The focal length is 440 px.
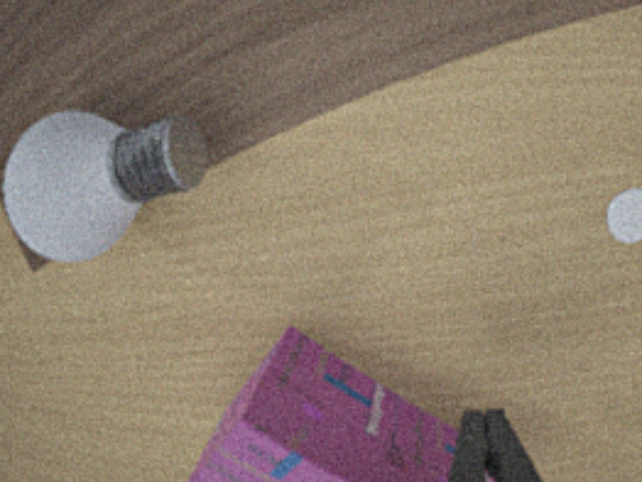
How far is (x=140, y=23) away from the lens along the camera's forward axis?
0.523 feet

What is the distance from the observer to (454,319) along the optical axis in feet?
0.565

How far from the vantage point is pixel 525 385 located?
17.6cm

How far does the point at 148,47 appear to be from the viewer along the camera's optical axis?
6.39 inches

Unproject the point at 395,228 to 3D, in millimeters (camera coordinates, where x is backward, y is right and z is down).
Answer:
(-164, 28, -5)

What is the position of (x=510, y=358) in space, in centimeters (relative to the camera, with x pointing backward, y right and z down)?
(-17.3, 8.0, 5.2)

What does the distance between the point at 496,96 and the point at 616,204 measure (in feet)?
0.204

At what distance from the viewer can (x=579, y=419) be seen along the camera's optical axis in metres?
0.177

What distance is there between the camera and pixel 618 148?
13.3 centimetres

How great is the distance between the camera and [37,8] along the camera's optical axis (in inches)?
6.63

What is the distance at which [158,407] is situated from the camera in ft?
0.771
